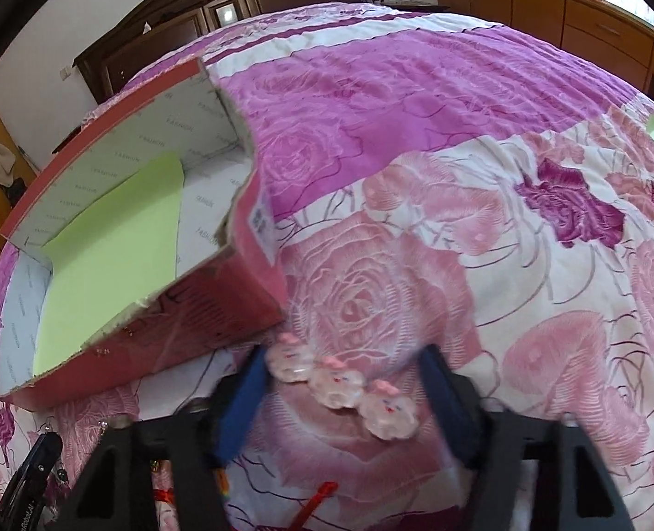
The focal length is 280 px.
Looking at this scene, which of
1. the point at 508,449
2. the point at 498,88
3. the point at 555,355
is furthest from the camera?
the point at 498,88

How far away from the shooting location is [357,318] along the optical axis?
108 millimetres

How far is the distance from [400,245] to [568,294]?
0.269 feet

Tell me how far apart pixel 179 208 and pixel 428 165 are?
0.540 feet

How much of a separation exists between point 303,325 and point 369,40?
0.51 meters

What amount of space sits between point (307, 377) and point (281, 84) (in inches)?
11.53

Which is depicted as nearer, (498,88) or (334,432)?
(334,432)

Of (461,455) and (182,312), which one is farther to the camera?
(182,312)

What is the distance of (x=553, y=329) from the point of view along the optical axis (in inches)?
3.30

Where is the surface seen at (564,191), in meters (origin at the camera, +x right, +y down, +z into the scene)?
(0.158, -0.053, 0.136)

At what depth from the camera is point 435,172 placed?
0.14m

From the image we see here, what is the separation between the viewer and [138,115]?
0.15m

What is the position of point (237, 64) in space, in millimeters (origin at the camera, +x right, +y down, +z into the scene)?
(-190, -413, 452)

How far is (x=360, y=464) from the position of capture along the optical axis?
0.08 meters

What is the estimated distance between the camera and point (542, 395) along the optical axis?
71 millimetres

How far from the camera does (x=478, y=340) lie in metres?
0.09

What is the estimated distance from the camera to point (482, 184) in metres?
0.14

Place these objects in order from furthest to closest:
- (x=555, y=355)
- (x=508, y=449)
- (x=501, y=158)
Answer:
1. (x=501, y=158)
2. (x=555, y=355)
3. (x=508, y=449)

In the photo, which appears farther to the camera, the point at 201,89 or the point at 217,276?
the point at 201,89

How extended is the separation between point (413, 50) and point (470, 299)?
37.7 centimetres

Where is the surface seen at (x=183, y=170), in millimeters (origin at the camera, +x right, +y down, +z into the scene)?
(-119, -80, 204)

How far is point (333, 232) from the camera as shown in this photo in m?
0.14

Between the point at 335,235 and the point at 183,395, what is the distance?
104 millimetres
